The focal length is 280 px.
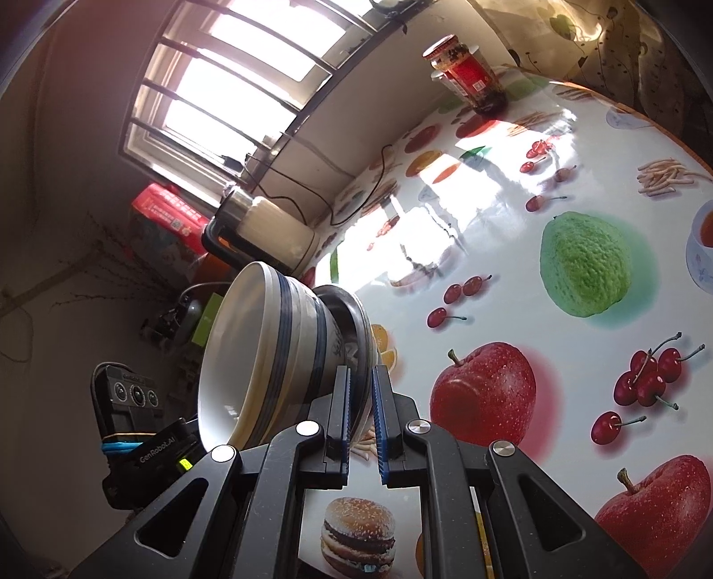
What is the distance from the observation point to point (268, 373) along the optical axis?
10.0 cm

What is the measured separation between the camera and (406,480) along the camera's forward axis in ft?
0.21

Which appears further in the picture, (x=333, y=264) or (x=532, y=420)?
(x=333, y=264)

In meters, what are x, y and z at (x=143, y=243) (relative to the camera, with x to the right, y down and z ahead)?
(-0.697, -0.192, 0.683)

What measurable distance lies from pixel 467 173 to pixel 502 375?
251 mm

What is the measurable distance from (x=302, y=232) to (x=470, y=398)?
530mm

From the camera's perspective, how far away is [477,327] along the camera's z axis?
0.639 ft

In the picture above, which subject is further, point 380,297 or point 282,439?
point 380,297

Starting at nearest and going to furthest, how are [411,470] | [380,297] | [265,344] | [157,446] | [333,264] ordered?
[411,470], [265,344], [157,446], [380,297], [333,264]

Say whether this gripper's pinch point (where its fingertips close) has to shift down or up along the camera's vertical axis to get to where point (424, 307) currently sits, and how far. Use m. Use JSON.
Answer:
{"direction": "up", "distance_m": 0.031}

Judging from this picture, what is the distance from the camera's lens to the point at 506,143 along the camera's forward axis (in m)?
0.25

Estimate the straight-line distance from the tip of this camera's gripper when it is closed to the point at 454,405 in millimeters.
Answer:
93

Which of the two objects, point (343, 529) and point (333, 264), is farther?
point (333, 264)

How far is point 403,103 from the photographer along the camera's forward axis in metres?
0.50

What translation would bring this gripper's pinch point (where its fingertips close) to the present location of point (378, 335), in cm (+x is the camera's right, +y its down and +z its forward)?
(2.2, -0.1, 15.8)

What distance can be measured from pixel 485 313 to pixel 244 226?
502 millimetres

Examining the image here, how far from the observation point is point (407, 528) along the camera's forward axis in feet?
0.48

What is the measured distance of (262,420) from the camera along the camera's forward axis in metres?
0.10

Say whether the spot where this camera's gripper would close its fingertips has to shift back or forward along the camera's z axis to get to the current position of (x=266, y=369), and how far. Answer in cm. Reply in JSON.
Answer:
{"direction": "back", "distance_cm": 3.0}

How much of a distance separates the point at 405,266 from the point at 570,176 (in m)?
0.20

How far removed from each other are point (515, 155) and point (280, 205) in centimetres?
65.6

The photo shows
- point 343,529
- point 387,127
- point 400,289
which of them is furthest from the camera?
point 387,127

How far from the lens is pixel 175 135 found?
25.33 inches

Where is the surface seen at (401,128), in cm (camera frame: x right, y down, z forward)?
(10.7, -41.4, 55.4)

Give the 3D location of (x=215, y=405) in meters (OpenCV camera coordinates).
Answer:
(-0.094, 0.069, 0.157)

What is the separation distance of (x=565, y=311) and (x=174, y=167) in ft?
3.54

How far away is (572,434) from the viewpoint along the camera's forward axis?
0.337 feet
